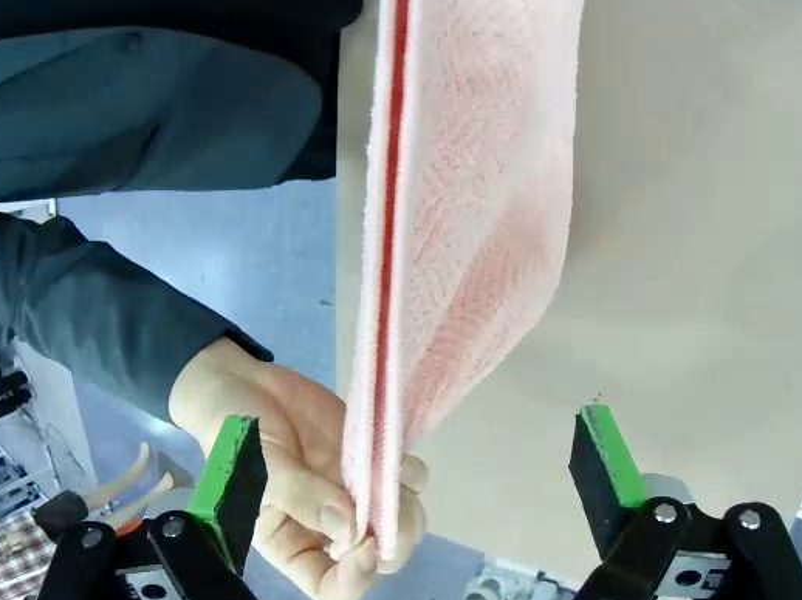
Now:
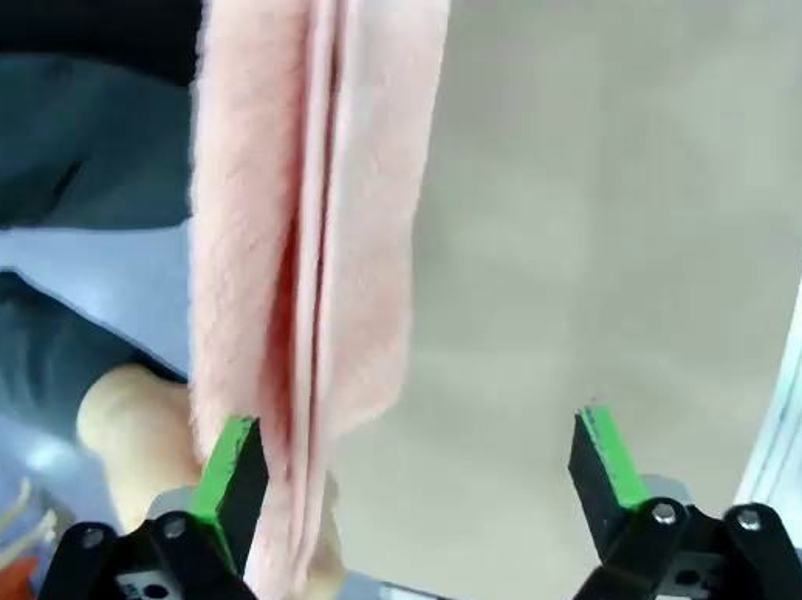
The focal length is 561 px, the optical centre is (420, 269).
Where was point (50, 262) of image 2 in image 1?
[167, 238]
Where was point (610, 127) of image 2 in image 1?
[680, 100]
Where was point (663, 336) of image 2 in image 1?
[738, 314]
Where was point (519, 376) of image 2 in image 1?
[595, 351]
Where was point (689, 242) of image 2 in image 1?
[764, 217]
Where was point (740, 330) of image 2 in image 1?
out of view
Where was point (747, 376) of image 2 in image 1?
out of view
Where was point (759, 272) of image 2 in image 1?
out of view
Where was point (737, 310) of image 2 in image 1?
out of view
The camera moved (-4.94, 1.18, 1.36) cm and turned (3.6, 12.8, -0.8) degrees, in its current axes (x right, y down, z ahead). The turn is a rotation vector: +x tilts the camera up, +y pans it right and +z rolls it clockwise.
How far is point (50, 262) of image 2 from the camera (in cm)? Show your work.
In image 1: (167, 238)
Lens distortion: too large to triangulate
Estimated depth ≈ 188.5 cm
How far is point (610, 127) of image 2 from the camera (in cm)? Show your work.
In image 1: (680, 100)
Lens distortion: too large to triangulate
Estimated depth ≈ 50.2 cm
